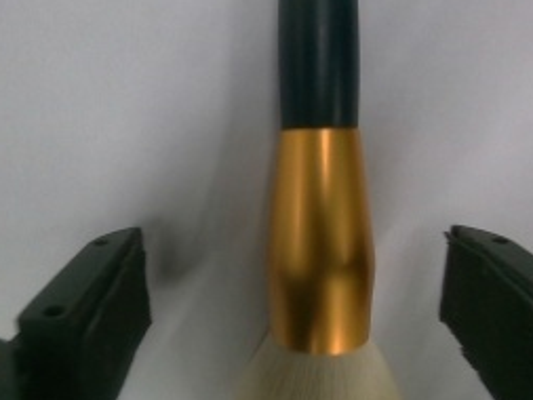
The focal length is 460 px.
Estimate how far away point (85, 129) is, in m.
0.108
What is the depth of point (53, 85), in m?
0.104
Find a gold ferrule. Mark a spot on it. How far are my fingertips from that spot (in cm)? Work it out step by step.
Where the fingertips would meet: at (290, 257), depth ≈ 11.4 cm
Gold ferrule: at (321, 224), depth ≈ 9.8 cm
Forward = object depth - fingertip depth = 9.8 - 11.4 = -1.6 cm
Right of the fingertips ≈ 0.5 cm
Down from the fingertips ≈ -0.8 cm
Straight-line distance = sqrt(forward^2 + right^2 + down^2) = sqrt((-1.6)^2 + 0.5^2 + (-0.8)^2) = 1.9 cm
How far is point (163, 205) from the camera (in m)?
0.115
